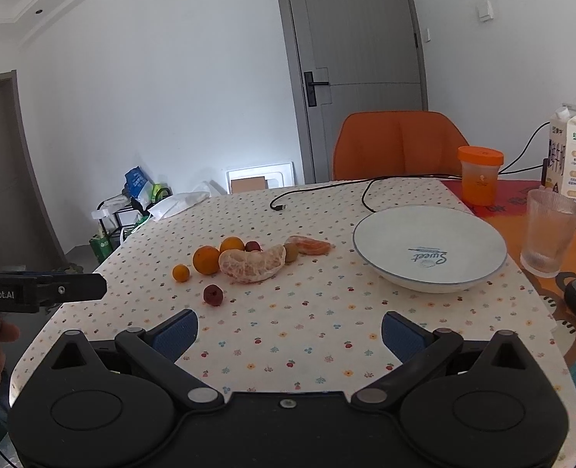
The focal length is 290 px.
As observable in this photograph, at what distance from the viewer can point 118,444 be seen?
0.113 feet

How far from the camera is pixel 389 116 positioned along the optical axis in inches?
34.17

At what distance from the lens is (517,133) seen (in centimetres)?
78.8

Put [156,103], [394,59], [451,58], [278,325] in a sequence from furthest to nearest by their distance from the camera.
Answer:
[156,103], [394,59], [451,58], [278,325]

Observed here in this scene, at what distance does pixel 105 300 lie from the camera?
0.371 meters

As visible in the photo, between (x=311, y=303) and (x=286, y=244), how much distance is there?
11.2 centimetres

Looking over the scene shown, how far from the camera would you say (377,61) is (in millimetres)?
1550

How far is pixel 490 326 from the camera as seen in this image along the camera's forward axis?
22.9 cm

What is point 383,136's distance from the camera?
858 millimetres

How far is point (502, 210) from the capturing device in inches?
18.09

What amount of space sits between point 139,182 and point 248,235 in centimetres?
173.9

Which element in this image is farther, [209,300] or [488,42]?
[488,42]

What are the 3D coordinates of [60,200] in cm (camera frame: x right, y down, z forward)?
(-223.9, -34.9, 217.1)

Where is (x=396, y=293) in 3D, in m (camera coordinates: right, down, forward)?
(0.124, 0.067, 0.309)

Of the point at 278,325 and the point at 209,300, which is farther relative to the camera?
the point at 209,300

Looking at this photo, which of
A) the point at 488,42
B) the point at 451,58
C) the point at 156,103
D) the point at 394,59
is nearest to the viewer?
the point at 488,42

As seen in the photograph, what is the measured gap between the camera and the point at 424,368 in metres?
0.064

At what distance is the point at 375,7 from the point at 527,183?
5.095 ft

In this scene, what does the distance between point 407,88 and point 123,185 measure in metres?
2.253

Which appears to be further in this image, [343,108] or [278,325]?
[343,108]

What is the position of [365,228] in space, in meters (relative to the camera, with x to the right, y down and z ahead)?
(0.107, -0.008, 0.389)

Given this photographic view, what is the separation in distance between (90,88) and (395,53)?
7.532 feet

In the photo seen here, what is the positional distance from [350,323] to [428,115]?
0.844 meters
